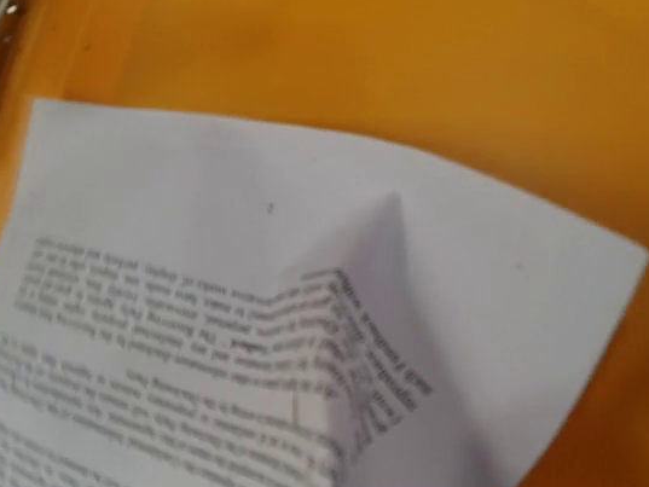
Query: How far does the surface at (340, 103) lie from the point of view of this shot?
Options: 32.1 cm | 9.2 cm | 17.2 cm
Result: 17.2 cm
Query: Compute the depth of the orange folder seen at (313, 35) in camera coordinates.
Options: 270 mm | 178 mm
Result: 178 mm
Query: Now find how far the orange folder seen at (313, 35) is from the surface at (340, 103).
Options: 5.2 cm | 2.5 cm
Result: 2.5 cm
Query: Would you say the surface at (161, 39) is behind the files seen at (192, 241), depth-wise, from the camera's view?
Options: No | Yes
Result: Yes
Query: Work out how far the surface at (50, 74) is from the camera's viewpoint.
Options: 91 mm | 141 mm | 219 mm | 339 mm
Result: 219 mm
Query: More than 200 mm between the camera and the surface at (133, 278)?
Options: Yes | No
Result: No
